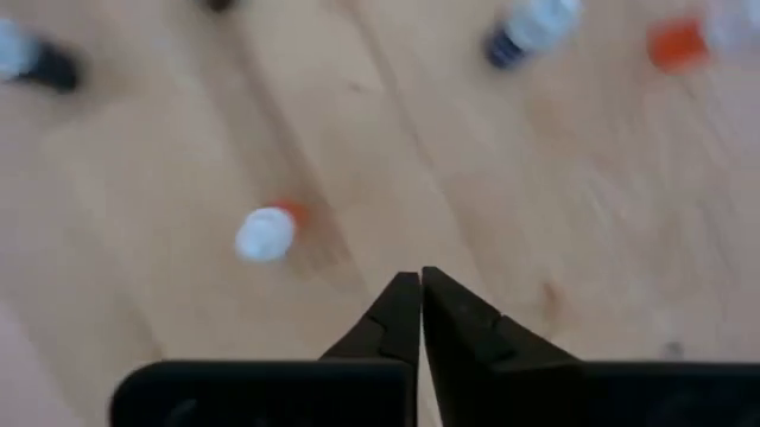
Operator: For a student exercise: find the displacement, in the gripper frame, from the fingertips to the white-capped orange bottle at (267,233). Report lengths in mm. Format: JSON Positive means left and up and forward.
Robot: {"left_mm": 46, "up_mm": 8, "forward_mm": 14}
